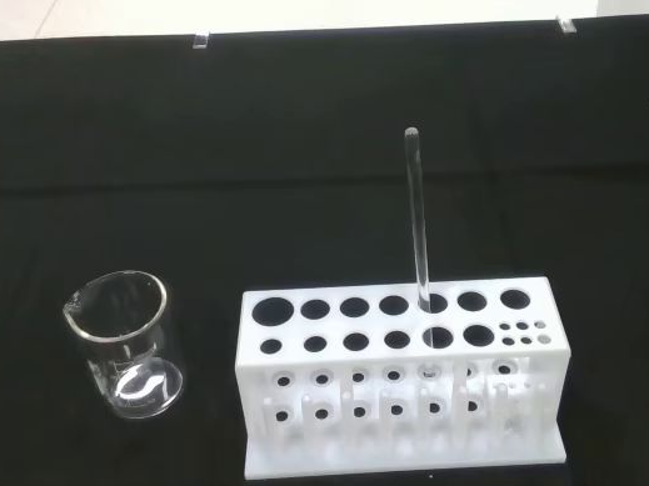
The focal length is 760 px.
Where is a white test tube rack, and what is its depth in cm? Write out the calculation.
Location: (399, 384)
Opposite edges: (238, 383), (567, 365)
Span in pixels = sqrt((567 - 238)**2 + (383 - 365)**2) = 329 px
Actual span ~ 22.6 cm
Distance from the camera = focal length * actual span / span in pixels = 760 * 22.6 / 329 = 52.2 cm
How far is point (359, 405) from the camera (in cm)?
55.7
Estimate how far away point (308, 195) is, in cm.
78.8
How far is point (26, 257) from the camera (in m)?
0.725
